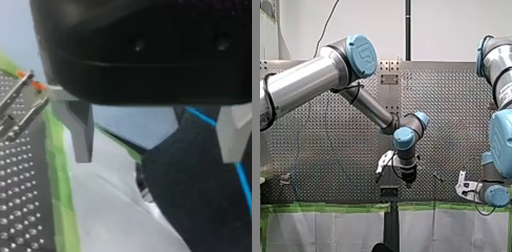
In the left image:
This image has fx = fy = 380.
How much farther off is the spot at column 235, row 225 than the clip seen at column 9, row 117 (m)?
0.454 metres
Let me check the distance from the clip seen at column 9, row 117 to the spot at column 175, row 121. Answer in m.
0.945 metres
How much distance separates the camera from the spot at column 143, row 204 (m)?
0.826 metres
Please identify which of the spot at column 192, row 157 and the spot at column 175, row 121 is nearest the camera.
The spot at column 192, row 157
How far is it from the spot at column 192, row 157 over to the spot at column 143, row 204 (m)?
0.155 metres
what is distance of the spot at column 11, row 24 to the camera
Answer in m.
0.928 metres
How far away does the spot at column 140, row 176 sit from the point where this was shot (m)?
0.942 metres
